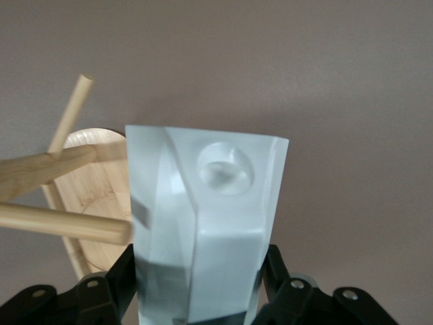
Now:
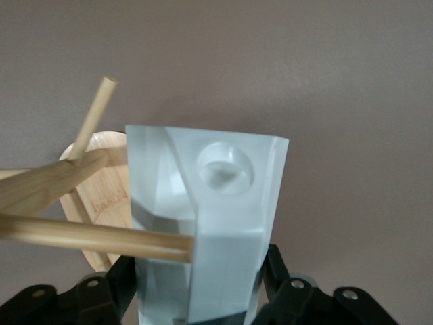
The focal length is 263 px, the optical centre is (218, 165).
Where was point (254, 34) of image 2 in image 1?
[243, 38]
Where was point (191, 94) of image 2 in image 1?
[179, 94]
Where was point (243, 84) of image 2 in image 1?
[231, 87]
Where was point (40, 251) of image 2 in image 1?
[27, 242]
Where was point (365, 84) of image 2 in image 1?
[353, 90]
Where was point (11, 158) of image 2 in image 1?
[2, 151]
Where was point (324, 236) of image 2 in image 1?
[309, 239]
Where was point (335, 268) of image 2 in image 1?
[320, 271]
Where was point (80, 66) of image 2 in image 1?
[72, 64]
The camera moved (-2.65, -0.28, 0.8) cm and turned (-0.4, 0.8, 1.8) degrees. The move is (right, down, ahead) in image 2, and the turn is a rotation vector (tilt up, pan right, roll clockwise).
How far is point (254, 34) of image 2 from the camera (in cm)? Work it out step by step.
Same point in image 1: (243, 38)
Lens distortion: small
With the camera's turn undone = (243, 38) rotated by (0.4, -0.8, -1.8) degrees = (235, 35)
Parallax in x = 235 - 254 = -19 px
Pixels from centre = 235 - 218 = 17 px
Depth = (focal length * move right - pixels from centre * move ahead) / parallax = (263 * (-2.65) - 17 * 0.8) / (-19) = (-696.95 - 13.6) / (-19) = -710.55 / (-19) = 37.4 cm
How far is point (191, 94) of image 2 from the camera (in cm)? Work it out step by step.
Same point in image 1: (179, 94)
Lens distortion: small
With the camera's turn undone = (179, 94) rotated by (0.4, -0.8, -1.8) degrees = (173, 93)
Parallax in x = 173 - 191 = -18 px
Pixels from centre = 173 - 218 = -45 px
Depth = (focal length * move right - pixels from centre * move ahead) / parallax = (263 * (-2.65) - (-45) * 0.8) / (-18) = (-696.95 - (-36)) / (-18) = -660.95 / (-18) = 36.7 cm
